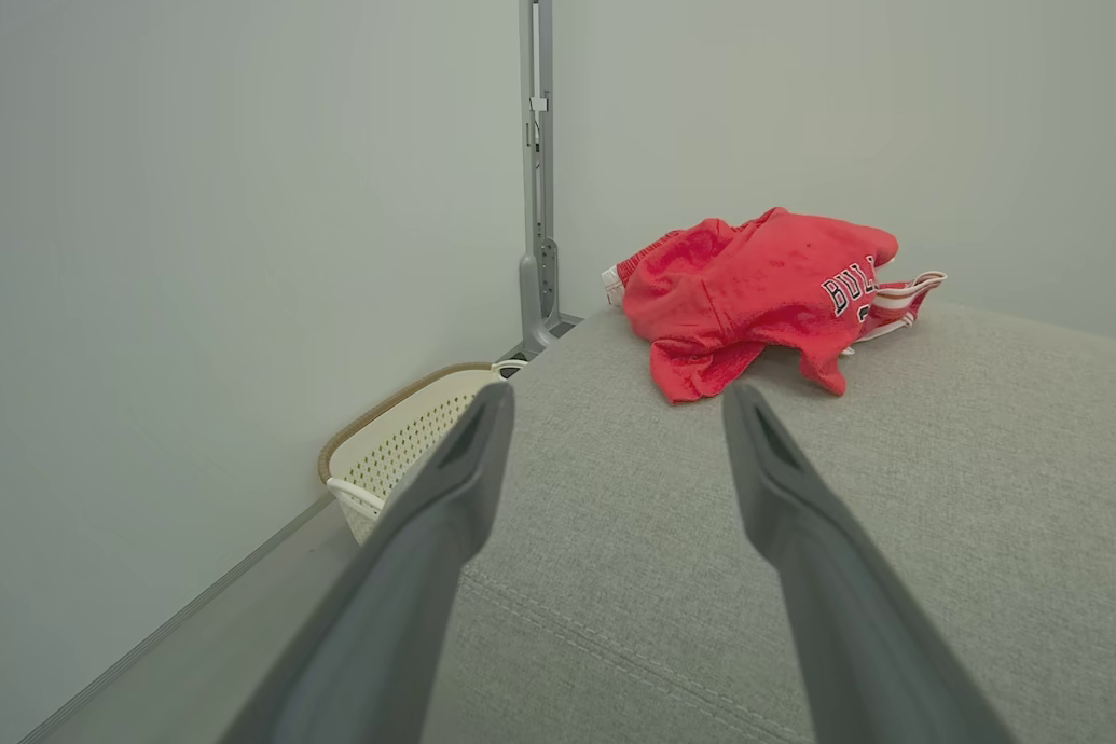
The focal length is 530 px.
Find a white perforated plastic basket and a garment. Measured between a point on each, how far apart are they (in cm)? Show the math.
White perforated plastic basket: pixel (372, 451), depth ≈ 67.6 cm
Garment: pixel (731, 289), depth ≈ 37.0 cm
Gap in the image plane ≈ 41.5 cm
Depth gap = 67.6 - 37.0 = 30.6 cm
Total distance = √(gap in the image plane² + depth gap²) = √(41.5² + 30.6²) = 51.6 cm
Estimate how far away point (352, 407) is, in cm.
66.9
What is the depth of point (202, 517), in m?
0.525
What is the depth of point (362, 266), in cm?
63.2
